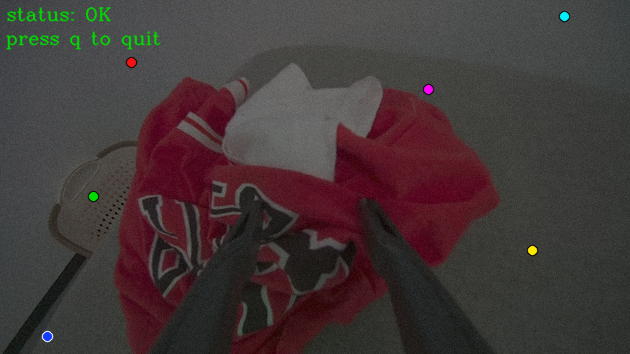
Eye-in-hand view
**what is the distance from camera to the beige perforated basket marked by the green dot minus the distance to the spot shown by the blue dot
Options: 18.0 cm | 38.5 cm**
38.5 cm

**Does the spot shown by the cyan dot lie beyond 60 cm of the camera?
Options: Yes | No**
No

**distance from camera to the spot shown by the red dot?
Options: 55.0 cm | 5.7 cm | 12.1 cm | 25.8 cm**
55.0 cm

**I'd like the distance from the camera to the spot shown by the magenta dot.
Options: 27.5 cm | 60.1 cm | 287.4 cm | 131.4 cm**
27.5 cm

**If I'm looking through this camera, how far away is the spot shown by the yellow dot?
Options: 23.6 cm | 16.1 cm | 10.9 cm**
16.1 cm

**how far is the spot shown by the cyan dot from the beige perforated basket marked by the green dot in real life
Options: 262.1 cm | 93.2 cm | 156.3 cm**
93.2 cm

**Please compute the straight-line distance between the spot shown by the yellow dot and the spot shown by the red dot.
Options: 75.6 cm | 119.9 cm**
75.6 cm

